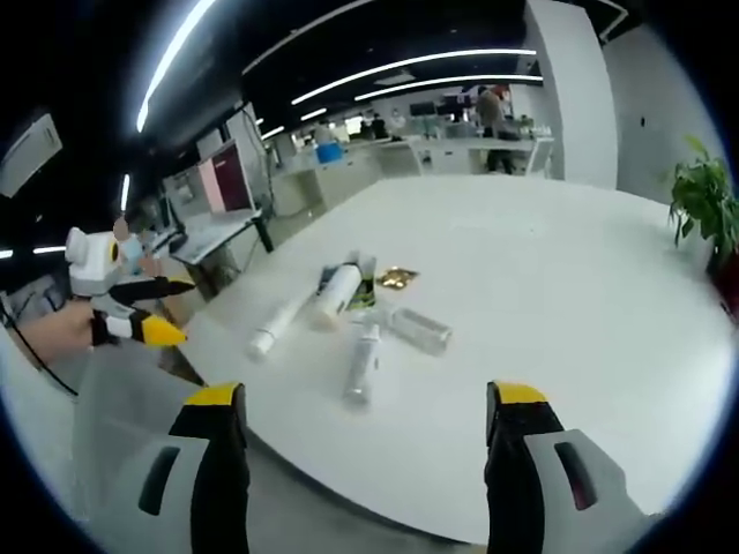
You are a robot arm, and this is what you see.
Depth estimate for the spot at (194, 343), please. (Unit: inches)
About 16.9 in from the camera.
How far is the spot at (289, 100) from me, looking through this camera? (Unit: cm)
Depth: 413.6 cm.
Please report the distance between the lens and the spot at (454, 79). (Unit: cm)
Estimated at 381.8 cm.
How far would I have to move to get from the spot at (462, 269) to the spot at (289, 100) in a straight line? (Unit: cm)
Estimated: 567.6 cm.
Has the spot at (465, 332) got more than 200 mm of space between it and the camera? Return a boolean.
True
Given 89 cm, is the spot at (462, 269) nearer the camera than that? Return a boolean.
True
